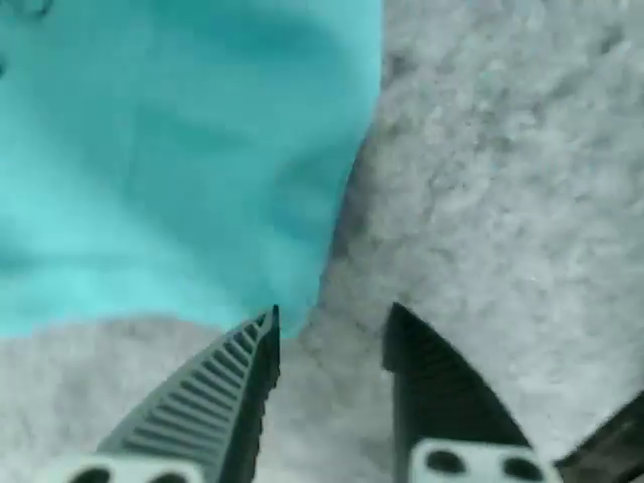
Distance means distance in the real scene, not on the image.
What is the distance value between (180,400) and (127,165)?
0.08m

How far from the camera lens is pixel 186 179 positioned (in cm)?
13.9

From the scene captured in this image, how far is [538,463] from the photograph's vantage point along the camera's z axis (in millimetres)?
71

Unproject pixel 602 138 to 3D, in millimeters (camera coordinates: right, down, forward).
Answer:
(76, -26, 120)

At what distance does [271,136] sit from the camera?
0.13 m

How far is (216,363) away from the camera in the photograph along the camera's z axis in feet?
0.34

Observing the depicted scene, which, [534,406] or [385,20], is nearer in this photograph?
[385,20]

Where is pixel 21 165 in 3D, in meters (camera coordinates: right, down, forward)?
(-0.086, -0.022, 0.136)

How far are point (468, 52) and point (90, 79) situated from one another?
98 mm

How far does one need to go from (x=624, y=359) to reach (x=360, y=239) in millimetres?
116

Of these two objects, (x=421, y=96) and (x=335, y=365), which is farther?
(x=335, y=365)

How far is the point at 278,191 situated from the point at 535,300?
0.10 metres

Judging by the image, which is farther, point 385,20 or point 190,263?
point 190,263

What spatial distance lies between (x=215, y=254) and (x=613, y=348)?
15.0 cm

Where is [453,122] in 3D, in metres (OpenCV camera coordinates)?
(0.037, -0.031, 0.120)

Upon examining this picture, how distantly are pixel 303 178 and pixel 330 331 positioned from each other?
0.06m

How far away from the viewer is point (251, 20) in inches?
4.47

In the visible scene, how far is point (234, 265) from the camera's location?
154 mm

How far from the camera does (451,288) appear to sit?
0.15 m

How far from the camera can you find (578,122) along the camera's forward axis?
11.8 cm

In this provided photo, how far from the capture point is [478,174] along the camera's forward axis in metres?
0.13
